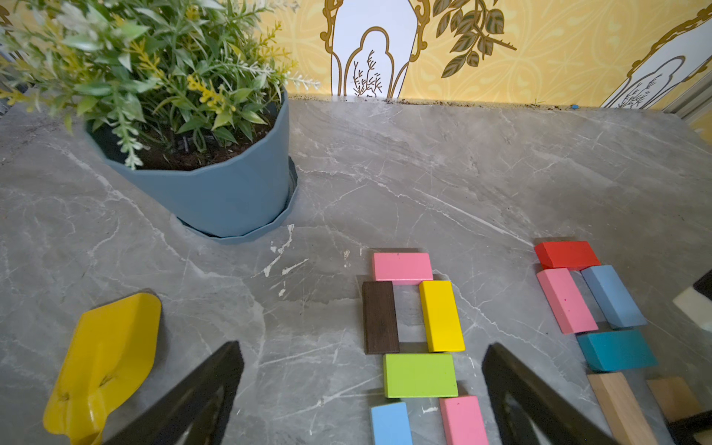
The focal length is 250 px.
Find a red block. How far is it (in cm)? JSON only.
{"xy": [572, 255], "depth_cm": 28.6}
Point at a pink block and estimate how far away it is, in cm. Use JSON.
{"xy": [567, 303], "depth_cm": 25.8}
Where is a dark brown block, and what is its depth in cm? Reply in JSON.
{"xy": [376, 291], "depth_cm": 24.2}
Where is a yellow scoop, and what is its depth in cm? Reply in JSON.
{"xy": [107, 365], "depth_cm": 18.1}
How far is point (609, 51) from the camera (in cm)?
42.6
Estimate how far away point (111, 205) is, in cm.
27.2
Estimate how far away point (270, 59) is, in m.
0.171
